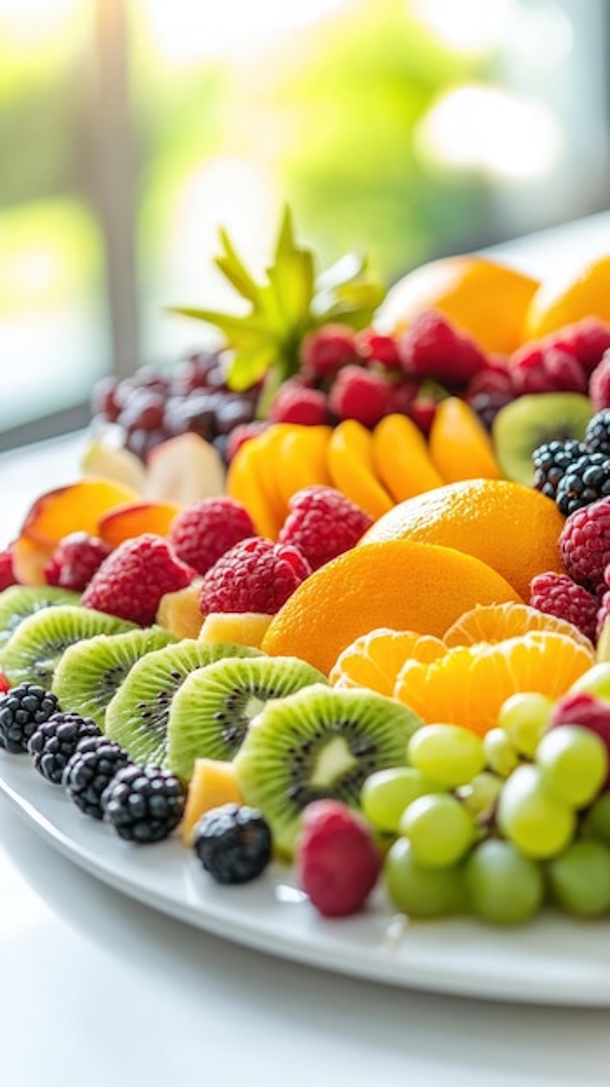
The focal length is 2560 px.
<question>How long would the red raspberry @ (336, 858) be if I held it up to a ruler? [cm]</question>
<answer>2.7 centimeters</answer>
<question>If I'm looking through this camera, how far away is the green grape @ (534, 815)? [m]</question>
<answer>0.584 meters</answer>
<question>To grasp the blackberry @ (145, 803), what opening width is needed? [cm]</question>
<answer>1.9 centimeters</answer>
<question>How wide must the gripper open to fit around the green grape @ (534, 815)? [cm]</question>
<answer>2.1 centimeters</answer>
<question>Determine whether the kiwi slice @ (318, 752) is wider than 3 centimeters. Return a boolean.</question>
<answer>true</answer>
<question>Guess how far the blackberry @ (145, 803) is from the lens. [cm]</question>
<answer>63.9 centimeters</answer>
